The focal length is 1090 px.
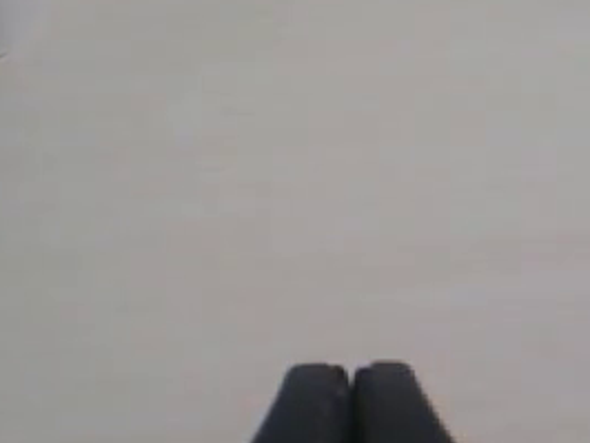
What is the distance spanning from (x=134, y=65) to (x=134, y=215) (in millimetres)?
144

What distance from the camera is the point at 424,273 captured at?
1.413 feet

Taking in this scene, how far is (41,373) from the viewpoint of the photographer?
40.6cm

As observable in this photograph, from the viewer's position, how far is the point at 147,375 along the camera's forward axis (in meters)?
0.400

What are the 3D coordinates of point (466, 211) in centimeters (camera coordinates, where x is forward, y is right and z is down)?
(46.1, 7.3, -0.4)

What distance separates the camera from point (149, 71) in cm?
58.7

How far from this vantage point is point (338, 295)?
0.424 metres

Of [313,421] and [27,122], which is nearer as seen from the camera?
[313,421]

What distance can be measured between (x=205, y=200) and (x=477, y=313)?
5.47 inches

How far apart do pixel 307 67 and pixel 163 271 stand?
0.175 metres

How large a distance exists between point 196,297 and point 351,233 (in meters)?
0.071

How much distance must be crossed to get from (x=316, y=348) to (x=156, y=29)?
291mm

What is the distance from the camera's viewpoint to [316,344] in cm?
40.4

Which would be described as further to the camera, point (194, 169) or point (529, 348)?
point (194, 169)

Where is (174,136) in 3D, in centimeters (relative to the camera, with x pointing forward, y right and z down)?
(53.2, -5.9, -4.2)

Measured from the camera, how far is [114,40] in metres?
0.624

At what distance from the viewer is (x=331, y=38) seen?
60.2cm

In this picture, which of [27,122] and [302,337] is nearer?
[302,337]

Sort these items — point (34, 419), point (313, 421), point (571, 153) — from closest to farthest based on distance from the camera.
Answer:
point (313, 421)
point (34, 419)
point (571, 153)

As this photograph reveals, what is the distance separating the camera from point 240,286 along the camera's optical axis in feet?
1.426

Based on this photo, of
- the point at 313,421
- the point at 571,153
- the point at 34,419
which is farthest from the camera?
the point at 571,153

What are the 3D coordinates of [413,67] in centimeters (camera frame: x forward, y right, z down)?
(56.6, 6.2, -8.1)

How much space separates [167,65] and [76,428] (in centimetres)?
26.2
